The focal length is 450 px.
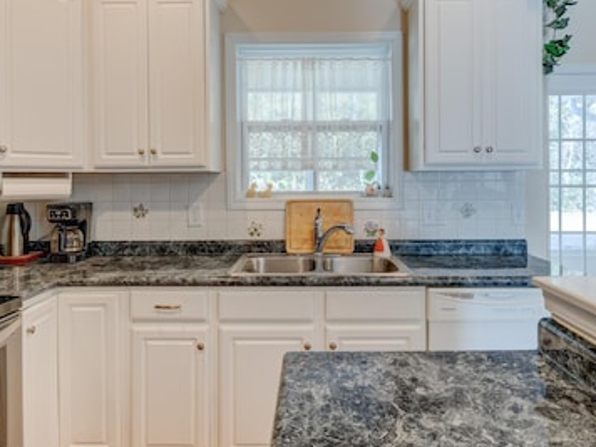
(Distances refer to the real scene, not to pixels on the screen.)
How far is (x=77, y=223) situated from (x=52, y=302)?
0.62 meters

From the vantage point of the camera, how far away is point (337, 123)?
2.81m

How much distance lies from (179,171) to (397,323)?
4.48 feet

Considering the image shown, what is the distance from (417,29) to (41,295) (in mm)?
2221

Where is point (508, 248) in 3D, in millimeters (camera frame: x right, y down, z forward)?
(1260, 139, 2677)

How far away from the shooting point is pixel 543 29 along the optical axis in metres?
2.30

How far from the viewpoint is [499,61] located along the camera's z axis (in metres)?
2.27

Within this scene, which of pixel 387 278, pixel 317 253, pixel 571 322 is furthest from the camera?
pixel 317 253

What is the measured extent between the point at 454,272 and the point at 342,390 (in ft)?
4.42

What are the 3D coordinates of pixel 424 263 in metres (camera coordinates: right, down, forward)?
(0.69, 0.21, 2.44)

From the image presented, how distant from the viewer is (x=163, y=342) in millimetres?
2178

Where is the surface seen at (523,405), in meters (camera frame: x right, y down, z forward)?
(0.45, 0.36, 0.92)

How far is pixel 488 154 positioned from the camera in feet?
7.66

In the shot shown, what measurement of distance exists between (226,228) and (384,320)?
1118 mm

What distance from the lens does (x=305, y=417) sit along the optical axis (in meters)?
0.90

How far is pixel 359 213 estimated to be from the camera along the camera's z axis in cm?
272

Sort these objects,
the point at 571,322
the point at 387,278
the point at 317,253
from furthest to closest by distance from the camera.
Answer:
the point at 317,253 > the point at 387,278 > the point at 571,322

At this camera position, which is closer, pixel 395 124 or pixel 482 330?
pixel 482 330

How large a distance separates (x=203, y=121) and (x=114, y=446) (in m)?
1.61

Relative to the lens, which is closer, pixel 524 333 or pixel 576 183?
pixel 524 333

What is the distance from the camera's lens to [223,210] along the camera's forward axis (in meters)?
2.75

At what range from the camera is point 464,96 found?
2.31 metres

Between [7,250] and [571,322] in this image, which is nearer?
[571,322]
